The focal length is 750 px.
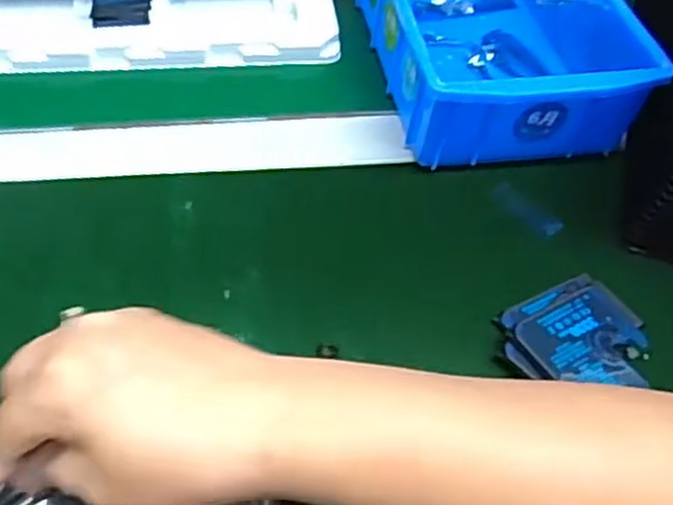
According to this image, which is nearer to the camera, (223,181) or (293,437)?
(293,437)

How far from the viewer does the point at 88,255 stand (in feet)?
1.26

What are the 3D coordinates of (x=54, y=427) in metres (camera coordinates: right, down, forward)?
(-0.092, 0.057, 0.233)

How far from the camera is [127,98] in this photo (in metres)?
0.59

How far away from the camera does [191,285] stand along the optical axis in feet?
1.25

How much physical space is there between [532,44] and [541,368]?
0.854 feet

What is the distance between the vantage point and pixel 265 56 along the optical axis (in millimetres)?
495

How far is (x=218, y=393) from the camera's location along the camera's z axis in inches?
9.04

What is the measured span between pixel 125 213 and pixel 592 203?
0.26 m

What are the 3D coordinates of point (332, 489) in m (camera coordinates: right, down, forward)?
(-0.002, 0.073, 0.230)

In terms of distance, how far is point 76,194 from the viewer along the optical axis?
0.41 metres

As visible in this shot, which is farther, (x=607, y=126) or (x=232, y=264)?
(x=607, y=126)

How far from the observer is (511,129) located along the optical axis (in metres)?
0.43

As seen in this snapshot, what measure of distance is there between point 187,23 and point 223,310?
0.755 ft

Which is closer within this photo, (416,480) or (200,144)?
(416,480)

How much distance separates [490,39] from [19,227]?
0.33m

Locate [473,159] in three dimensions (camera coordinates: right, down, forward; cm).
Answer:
(7.7, -5.3, 44.5)

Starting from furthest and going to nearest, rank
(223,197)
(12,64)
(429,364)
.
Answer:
(12,64), (223,197), (429,364)

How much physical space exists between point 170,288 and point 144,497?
0.17m

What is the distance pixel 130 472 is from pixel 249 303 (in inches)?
6.26

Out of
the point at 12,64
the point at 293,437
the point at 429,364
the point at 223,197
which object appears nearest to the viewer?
the point at 293,437

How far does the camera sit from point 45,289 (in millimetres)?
370

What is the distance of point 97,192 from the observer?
41.1cm
